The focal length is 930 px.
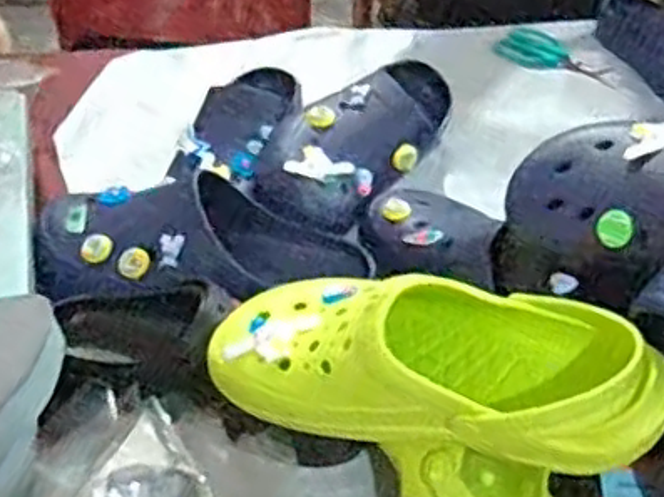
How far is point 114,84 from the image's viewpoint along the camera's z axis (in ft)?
3.352

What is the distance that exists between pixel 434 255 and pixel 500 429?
25.6 cm

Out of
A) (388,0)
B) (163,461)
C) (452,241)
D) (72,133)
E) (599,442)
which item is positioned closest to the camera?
(599,442)

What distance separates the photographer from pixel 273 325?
0.600 meters

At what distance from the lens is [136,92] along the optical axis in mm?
1020

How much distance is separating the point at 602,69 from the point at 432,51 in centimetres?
20.0

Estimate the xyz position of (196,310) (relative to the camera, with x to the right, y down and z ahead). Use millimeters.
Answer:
(-95, 44, 657)

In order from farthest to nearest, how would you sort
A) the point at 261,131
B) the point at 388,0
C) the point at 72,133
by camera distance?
the point at 388,0
the point at 72,133
the point at 261,131

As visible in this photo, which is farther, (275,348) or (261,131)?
(261,131)

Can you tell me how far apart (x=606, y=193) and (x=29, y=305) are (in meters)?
0.387

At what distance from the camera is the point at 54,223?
0.778m

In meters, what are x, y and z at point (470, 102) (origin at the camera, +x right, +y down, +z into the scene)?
(0.154, -0.161, 1.026)

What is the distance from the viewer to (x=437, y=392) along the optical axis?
0.528 m

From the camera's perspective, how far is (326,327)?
58.2 centimetres

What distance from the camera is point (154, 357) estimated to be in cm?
65.9

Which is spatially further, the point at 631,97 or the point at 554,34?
the point at 554,34

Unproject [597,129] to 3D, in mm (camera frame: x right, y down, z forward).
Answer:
(183, -82, 635)

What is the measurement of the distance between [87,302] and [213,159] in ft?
0.632

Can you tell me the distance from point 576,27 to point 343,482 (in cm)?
73.7

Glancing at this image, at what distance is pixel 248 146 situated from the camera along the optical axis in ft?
2.805

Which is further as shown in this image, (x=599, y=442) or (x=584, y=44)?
(x=584, y=44)

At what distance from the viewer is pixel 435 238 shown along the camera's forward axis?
75.5cm

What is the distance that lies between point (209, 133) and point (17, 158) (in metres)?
0.172
